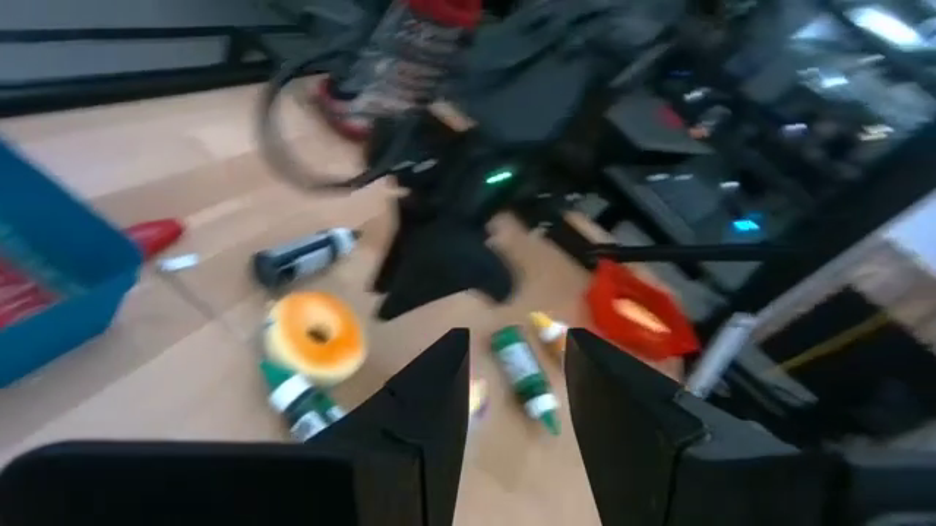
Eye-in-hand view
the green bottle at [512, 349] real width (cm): 3.6
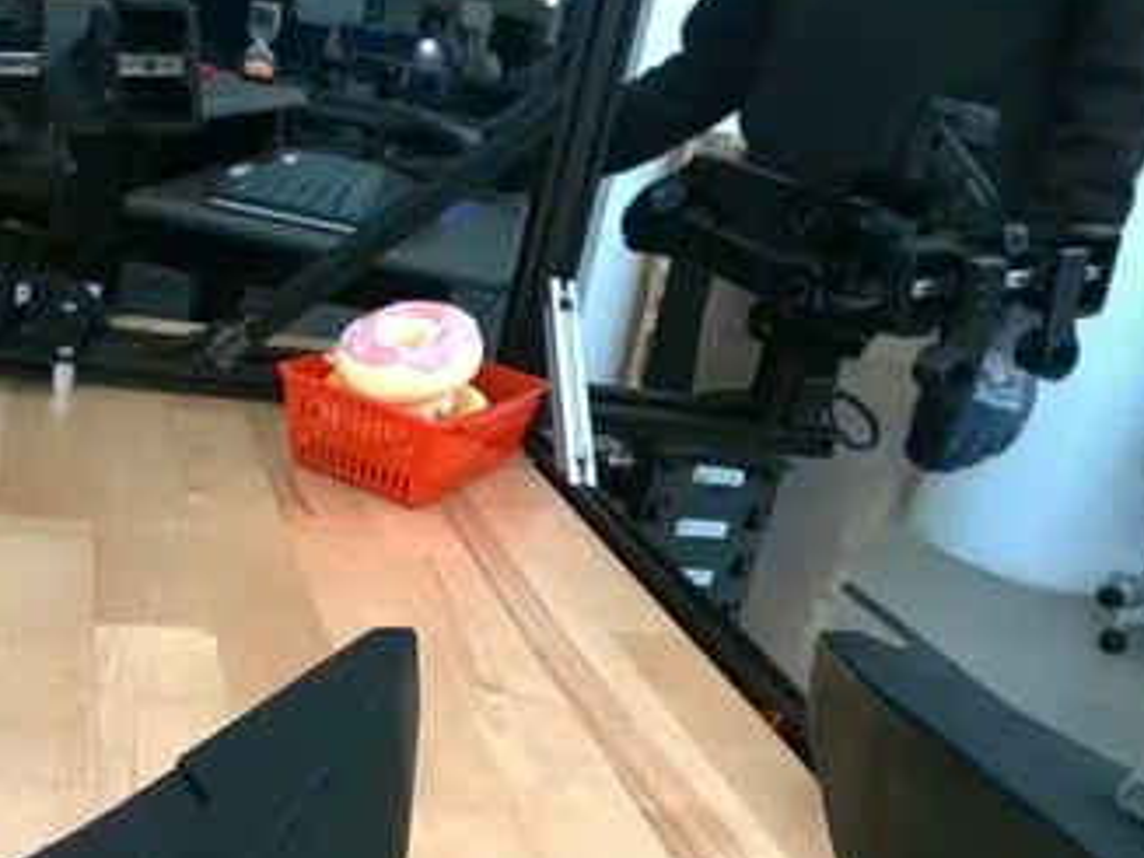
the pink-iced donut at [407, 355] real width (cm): 8.2
